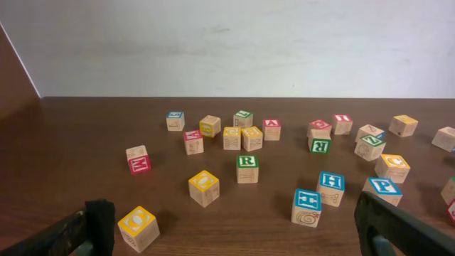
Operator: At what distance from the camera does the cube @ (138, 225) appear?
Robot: 24.9 centimetres.
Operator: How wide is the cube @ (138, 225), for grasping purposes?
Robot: 4.0 centimetres.
